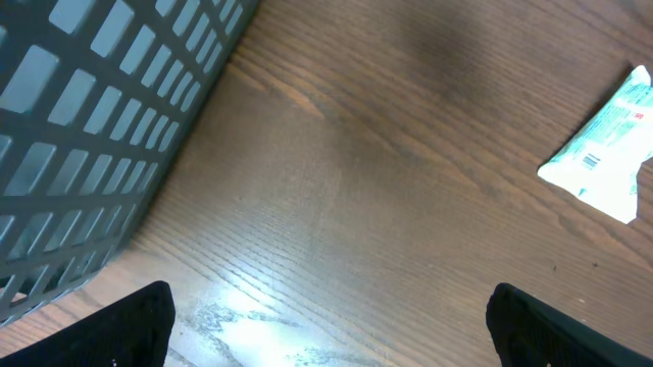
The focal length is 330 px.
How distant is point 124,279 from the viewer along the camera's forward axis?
307 millimetres

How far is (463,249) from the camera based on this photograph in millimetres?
311

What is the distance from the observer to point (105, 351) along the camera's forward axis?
0.233ft

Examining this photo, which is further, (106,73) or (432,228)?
(432,228)

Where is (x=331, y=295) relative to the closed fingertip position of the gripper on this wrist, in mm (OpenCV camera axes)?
(3, 69, 212)

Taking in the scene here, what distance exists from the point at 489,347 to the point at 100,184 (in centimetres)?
34.3

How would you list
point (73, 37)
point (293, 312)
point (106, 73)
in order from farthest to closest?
1. point (293, 312)
2. point (106, 73)
3. point (73, 37)

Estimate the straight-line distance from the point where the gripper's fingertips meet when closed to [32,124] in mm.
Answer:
138

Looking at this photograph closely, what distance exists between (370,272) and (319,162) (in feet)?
0.372

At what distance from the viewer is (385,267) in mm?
309

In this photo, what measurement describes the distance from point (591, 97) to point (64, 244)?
449 mm

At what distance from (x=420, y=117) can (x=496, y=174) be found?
0.090 metres

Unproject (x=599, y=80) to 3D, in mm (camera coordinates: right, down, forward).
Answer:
(265, -102, 320)

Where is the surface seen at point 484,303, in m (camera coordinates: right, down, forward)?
(0.145, 0.111, 0.308)

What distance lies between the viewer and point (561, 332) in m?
0.067

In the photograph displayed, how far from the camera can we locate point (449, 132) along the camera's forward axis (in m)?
0.316

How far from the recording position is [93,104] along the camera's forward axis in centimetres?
16.0

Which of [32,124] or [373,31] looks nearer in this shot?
[32,124]

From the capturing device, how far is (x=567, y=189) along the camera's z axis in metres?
0.313

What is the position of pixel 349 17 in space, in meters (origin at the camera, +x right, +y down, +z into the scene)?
(0.020, -0.163, 0.322)

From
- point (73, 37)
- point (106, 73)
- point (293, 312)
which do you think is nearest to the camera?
point (73, 37)

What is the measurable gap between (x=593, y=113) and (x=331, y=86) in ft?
0.840

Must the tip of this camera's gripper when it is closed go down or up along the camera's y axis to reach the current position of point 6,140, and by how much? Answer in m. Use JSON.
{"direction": "up", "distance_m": 0.051}

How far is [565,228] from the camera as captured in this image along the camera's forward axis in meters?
0.312

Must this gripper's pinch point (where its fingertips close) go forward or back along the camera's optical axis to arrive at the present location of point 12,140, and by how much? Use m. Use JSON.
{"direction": "forward", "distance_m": 0.033}

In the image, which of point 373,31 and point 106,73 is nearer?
point 106,73

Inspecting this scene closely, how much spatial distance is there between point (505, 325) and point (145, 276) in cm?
31.4
